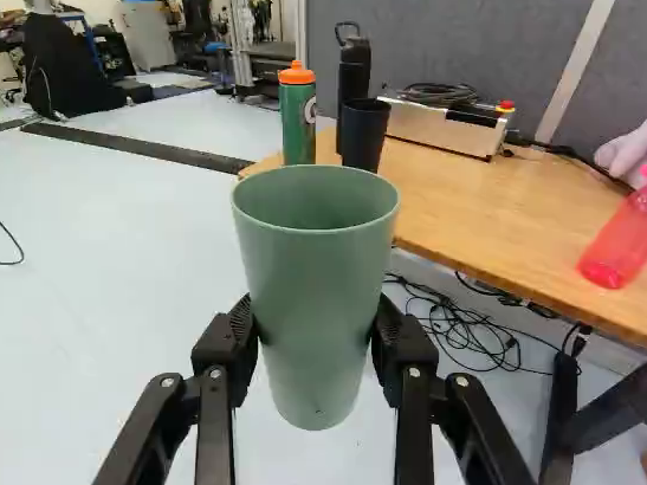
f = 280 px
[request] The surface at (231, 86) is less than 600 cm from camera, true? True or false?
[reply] True
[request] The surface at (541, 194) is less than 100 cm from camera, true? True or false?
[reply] True
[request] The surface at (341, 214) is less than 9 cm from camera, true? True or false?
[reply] False
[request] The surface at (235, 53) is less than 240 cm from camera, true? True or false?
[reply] False
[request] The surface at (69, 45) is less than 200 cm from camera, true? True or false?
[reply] False
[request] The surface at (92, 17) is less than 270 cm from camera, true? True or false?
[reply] False
